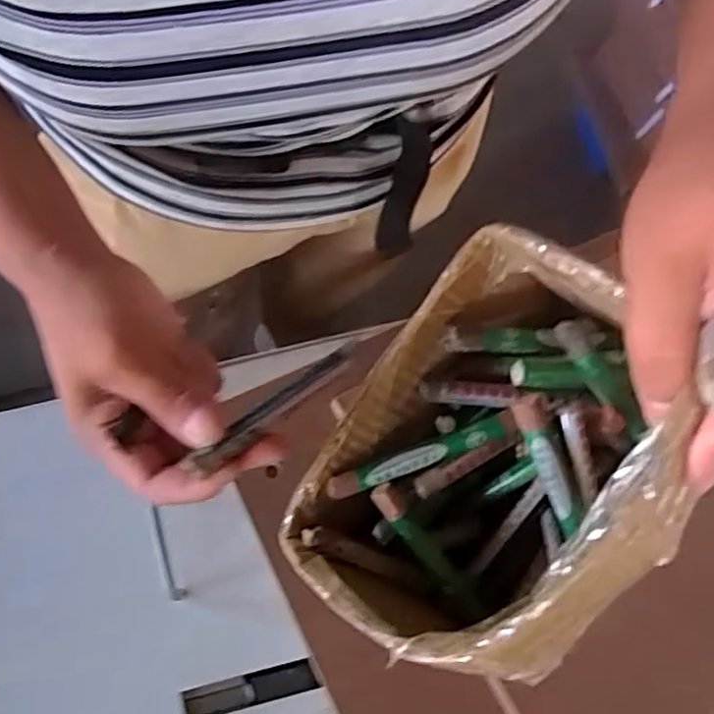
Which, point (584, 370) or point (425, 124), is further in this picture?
point (425, 124)

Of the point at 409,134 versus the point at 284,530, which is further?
the point at 409,134

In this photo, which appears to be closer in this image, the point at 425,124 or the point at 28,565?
the point at 425,124

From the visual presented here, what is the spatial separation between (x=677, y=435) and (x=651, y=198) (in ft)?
0.290

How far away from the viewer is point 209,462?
28.4 centimetres

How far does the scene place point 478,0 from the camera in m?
0.246

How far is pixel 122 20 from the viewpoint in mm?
228

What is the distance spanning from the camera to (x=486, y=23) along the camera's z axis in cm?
25.6

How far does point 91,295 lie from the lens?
295mm

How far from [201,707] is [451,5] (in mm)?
466

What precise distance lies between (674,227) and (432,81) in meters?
0.104

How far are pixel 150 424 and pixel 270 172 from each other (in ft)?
0.608

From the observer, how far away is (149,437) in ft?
0.998

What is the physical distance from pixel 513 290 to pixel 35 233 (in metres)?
0.250

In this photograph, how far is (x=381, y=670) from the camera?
47.3 cm

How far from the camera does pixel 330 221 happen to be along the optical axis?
474 mm

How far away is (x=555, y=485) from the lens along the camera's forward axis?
33.5 cm

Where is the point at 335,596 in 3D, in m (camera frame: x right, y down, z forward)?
(-0.011, 0.115, 0.307)

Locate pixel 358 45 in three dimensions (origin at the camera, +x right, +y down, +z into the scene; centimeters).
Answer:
(-0.1, -11.2, 25.2)

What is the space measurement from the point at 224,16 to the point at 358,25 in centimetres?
4.7

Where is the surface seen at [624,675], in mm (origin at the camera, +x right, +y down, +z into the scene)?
(221, 269, 566)

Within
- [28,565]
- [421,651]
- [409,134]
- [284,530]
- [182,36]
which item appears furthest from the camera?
[28,565]

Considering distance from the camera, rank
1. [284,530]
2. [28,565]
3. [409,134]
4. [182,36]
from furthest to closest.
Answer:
[28,565] → [409,134] → [284,530] → [182,36]
